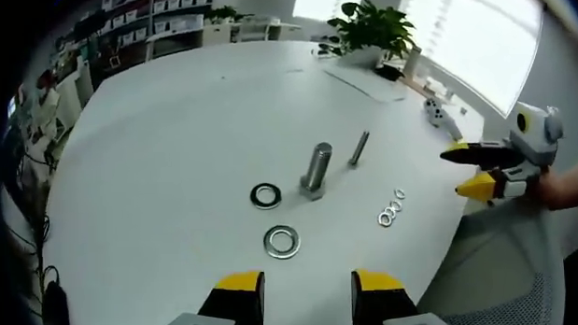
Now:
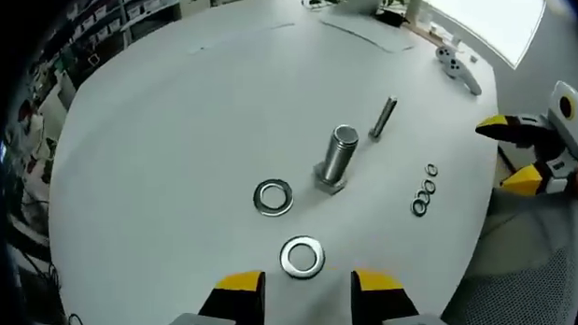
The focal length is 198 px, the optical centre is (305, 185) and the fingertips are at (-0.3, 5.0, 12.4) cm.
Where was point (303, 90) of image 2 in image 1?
[300, 125]
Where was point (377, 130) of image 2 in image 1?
[354, 158]
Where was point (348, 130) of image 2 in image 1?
[327, 145]
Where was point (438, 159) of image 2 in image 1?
[407, 186]
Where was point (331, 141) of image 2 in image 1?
[314, 154]
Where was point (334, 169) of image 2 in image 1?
[315, 177]
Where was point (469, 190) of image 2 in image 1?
[436, 213]
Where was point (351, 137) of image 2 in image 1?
[328, 149]
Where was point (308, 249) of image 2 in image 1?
[288, 237]
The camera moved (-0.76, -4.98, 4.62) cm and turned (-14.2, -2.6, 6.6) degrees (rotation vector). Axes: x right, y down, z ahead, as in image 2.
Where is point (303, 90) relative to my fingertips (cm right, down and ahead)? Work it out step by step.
Match in image 1: (300, 125)
Lens distortion: too large to triangulate
Estimated depth ≈ 25.3 cm
Right of the camera ≈ -0.3 cm
Down from the camera ≈ -13.2 cm
From the fingertips = (right, down, depth) - fingertips = (-0.3, -13.2, 25.3) - (-0.3, 5.0, 12.4) = (0.0, -18.2, 12.9) cm
Between the fingers? no
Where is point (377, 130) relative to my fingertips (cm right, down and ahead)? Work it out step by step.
Match in image 1: (354, 158)
Lens distortion: too large to triangulate
Estimated depth ≈ 20.9 cm
Right of the camera ≈ 8.2 cm
Down from the camera ≈ -6.2 cm
From the fingertips = (right, down, depth) - fingertips = (8.2, -6.2, 20.9) - (-0.3, 5.0, 12.4) = (8.5, -11.2, 8.5) cm
Between the fingers? no
